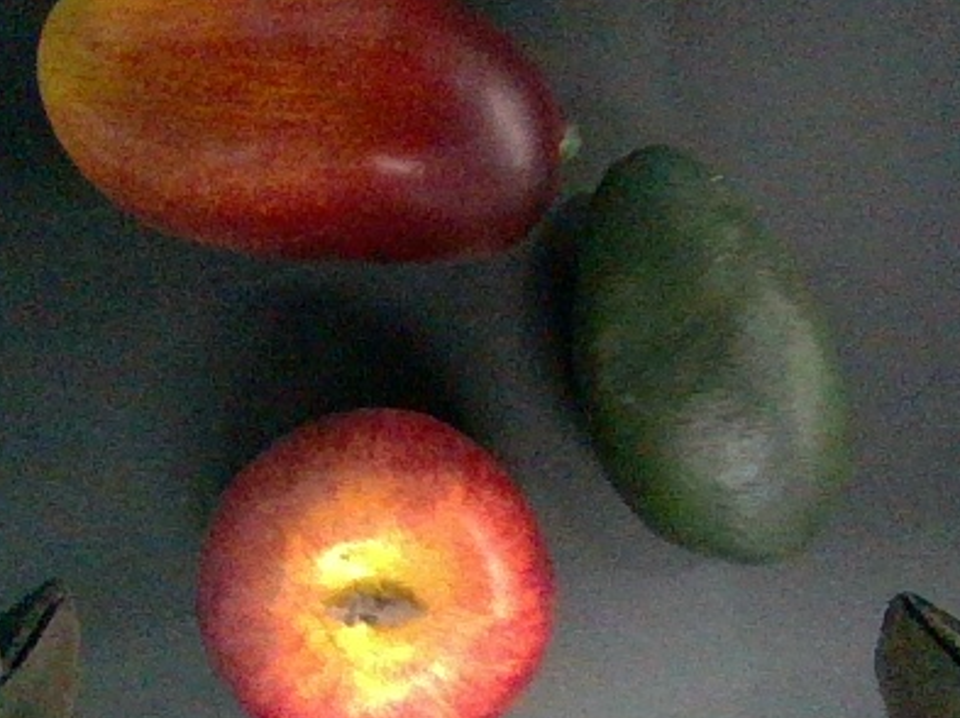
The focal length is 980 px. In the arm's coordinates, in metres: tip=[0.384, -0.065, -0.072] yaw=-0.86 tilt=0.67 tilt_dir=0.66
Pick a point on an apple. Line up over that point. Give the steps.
Apple: pixel (377, 589)
Going straight down, the gripper lands at: (414, 589)
Error right in the image ≈ -0.008 m
Error up in the image ≈ 0.000 m
Image right, in the arm's axes = (cos(yaw), sin(yaw)) = (cos(-0.86), sin(-0.86)) = (0.652, -0.758)
Image up, in the arm's axes = (-sin(yaw), cos(yaw)) = (0.758, 0.652)
Move = error right × image right + error up × image up = -0.008 × (0.652, -0.758) + 0.000 × (0.758, 0.652) = (-0.005, 0.006) m
New position = tip + move = (0.384, -0.065) + (-0.005, 0.006) = (0.379, -0.059) m
Distance to move = √((-0.005)² + 0.006²) = 0.008 m
Lined up already (within 0.02 m)? 0.008 < 0.02, so yes
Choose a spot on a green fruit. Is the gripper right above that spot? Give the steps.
Green fruit: pixel (707, 352)
Going straight down, the gripper lands at: (414, 589)
Error right in the image ≈ 0.059 m
Error up in the image ≈ 0.049 m
Image right, in the arm's axes = (cos(yaw), sin(yaw)) = (cos(-0.86), sin(-0.86)) = (0.652, -0.758)
Image up, in the arm's axes = (-sin(yaw), cos(yaw)) = (0.758, 0.652)
Move = error right × image right + error up × image up = 0.059 × (0.652, -0.758) + 0.049 × (0.758, 0.652) = (0.076, -0.013) m
New position = tip + move = (0.384, -0.065) + (0.076, -0.013) = (0.460, -0.078) m
Distance to move = √(0.076² + (-0.013)²) = 0.077 m
Lined up (within 0.02 m)? 0.077 ≥ 0.02, so no
